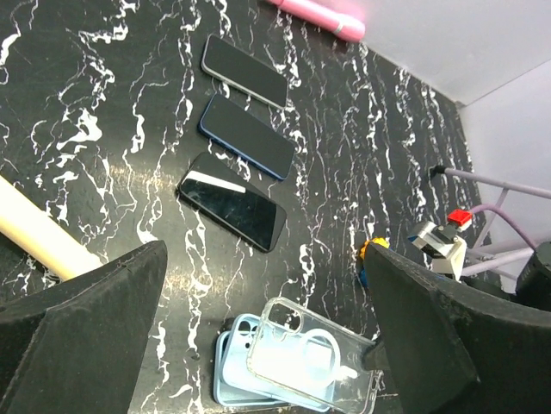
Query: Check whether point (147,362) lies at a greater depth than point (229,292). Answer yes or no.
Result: no
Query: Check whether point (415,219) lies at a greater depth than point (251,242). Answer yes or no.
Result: yes
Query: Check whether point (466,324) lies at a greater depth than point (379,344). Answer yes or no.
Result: no
